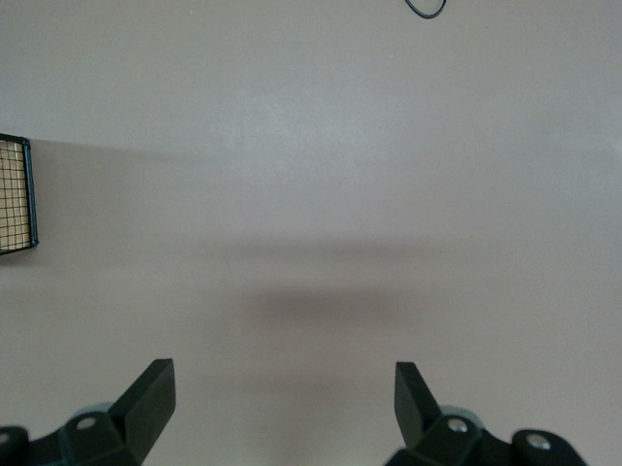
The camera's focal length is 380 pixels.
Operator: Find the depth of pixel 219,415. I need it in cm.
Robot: 59.2
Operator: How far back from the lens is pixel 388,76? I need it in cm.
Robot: 52.9
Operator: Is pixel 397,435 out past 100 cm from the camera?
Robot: nope
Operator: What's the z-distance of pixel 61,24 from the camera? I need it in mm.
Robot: 515
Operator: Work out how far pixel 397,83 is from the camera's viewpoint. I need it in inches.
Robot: 20.9
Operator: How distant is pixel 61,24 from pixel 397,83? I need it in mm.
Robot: 474
